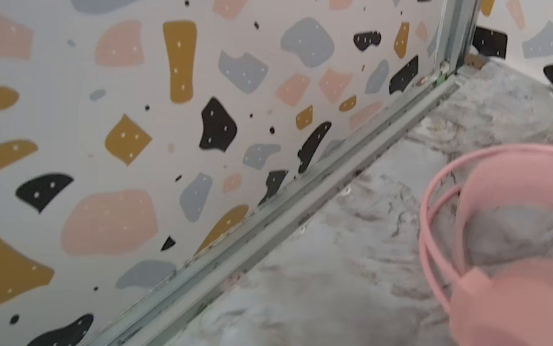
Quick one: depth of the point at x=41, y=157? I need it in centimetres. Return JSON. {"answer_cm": 25.3}
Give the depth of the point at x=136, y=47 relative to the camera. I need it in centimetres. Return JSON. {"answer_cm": 25.8}
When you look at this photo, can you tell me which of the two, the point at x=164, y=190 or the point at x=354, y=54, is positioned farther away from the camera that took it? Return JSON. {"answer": "point at x=354, y=54"}
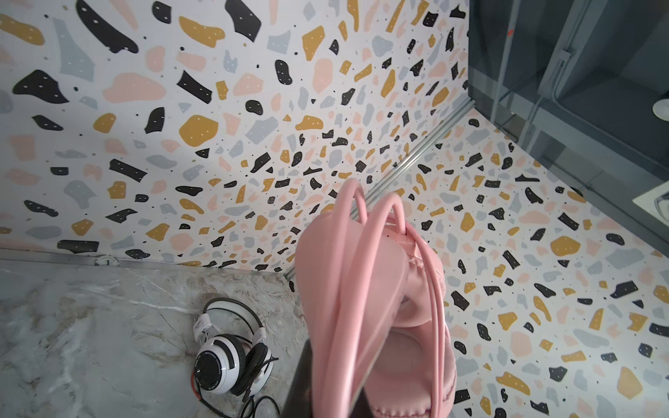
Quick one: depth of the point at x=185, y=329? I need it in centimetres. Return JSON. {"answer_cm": 52.1}
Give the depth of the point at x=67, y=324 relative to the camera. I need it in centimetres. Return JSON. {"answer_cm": 37.8}
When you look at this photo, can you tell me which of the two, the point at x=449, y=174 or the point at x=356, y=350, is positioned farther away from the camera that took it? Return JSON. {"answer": "point at x=449, y=174"}
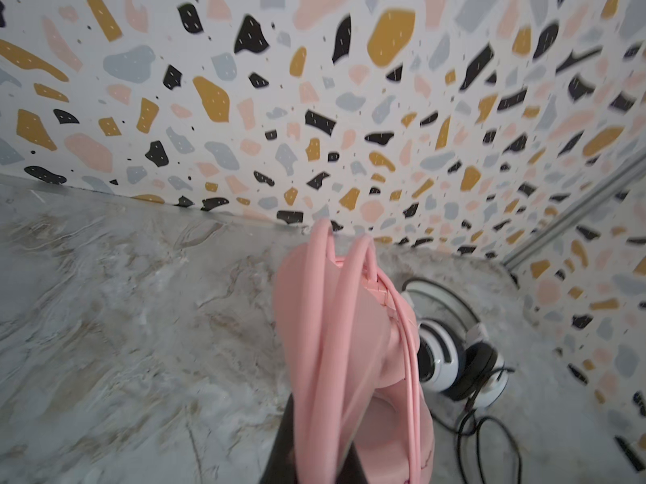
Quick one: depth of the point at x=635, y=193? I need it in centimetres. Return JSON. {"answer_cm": 60.6}
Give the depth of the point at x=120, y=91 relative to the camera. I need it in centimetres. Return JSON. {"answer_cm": 36.3}
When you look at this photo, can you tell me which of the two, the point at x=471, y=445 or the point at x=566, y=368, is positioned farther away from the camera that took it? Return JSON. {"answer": "point at x=566, y=368"}
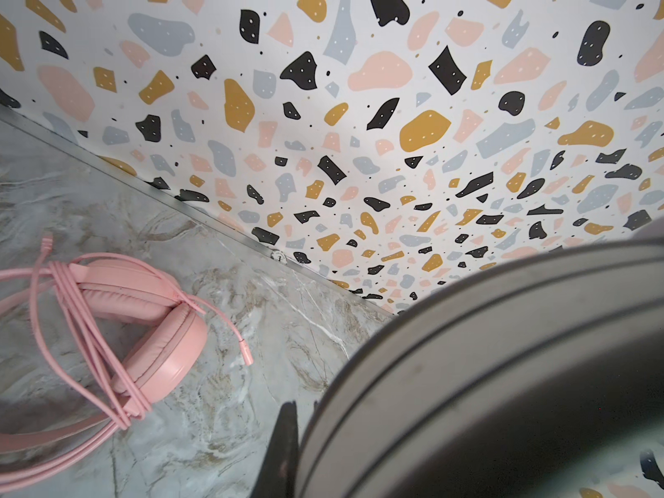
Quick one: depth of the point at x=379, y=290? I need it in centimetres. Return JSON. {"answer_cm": 73.7}
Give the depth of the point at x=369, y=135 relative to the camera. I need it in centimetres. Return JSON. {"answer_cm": 40.6}
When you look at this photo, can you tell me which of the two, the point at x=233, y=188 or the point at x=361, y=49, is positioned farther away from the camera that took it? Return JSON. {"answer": "point at x=233, y=188"}
